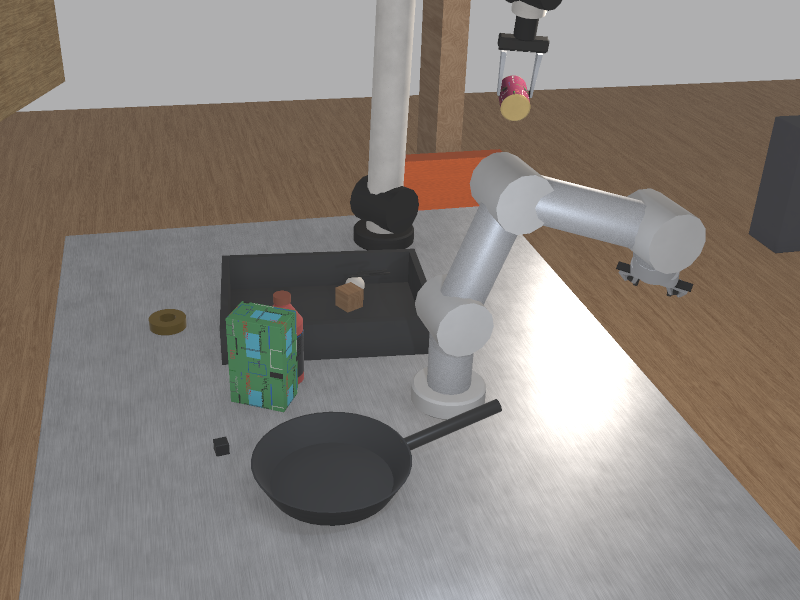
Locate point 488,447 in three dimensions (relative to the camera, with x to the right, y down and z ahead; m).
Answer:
(0.142, 0.237, 1.508)

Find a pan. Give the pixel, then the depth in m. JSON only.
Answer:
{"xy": [342, 463], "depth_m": 1.454}

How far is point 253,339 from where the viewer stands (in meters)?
1.522

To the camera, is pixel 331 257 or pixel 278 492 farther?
pixel 331 257

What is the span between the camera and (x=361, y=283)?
192.5 cm

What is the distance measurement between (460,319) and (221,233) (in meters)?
0.894

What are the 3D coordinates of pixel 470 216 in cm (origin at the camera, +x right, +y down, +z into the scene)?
(17.5, -20.7, 233.0)

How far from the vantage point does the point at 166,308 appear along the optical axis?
187.3 cm

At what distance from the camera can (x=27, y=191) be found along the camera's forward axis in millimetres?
4607

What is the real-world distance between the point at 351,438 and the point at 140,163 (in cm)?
385.0

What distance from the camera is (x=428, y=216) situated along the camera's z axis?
2321 millimetres

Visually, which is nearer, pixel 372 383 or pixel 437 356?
pixel 437 356

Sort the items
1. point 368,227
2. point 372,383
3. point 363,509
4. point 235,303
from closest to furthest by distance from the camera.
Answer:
point 363,509, point 372,383, point 235,303, point 368,227

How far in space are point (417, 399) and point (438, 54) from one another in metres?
2.574

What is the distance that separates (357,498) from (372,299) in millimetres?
618

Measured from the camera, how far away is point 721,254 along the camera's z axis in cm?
422.5

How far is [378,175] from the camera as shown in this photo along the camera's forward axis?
2075 mm

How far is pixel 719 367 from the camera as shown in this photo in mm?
3379
